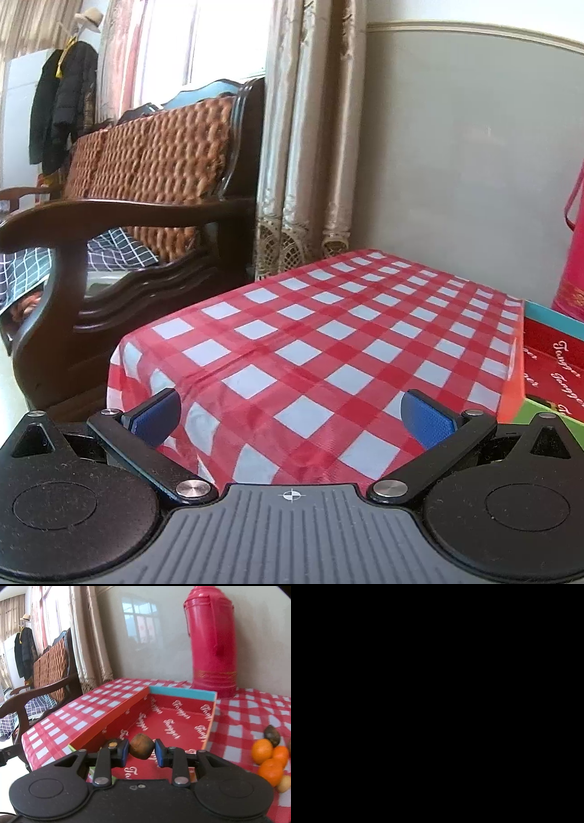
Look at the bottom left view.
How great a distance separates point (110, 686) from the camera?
0.58 meters

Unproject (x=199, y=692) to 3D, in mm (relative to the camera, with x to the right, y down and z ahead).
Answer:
(121, -36, 265)

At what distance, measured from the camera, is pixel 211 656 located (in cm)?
29.4

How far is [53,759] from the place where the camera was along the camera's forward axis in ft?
0.72

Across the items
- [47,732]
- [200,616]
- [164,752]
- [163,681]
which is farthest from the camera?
[163,681]

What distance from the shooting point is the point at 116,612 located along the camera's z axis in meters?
0.55

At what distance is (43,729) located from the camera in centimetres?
33.2

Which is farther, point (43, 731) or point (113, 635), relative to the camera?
point (113, 635)

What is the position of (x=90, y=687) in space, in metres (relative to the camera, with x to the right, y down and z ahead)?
(-0.274, -0.117, 0.675)

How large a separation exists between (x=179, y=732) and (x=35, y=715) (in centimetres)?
87.4

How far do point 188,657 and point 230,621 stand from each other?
0.24 metres

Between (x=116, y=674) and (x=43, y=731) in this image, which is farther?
(x=116, y=674)

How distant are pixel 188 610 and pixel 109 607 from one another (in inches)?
19.31

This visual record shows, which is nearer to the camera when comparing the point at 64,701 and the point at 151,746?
the point at 151,746

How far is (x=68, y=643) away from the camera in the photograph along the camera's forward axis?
0.68m

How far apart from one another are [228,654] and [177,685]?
0.22 m

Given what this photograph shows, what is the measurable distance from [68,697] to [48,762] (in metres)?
0.66

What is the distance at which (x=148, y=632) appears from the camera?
0.52 meters

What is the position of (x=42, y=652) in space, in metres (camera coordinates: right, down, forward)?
(-1.355, -0.782, 1.355)

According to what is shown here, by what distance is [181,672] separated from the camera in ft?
1.70

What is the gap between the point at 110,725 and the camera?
0.791 ft

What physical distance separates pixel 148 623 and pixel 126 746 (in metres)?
0.55

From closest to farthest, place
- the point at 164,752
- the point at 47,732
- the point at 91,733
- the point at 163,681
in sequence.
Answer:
the point at 164,752, the point at 91,733, the point at 47,732, the point at 163,681
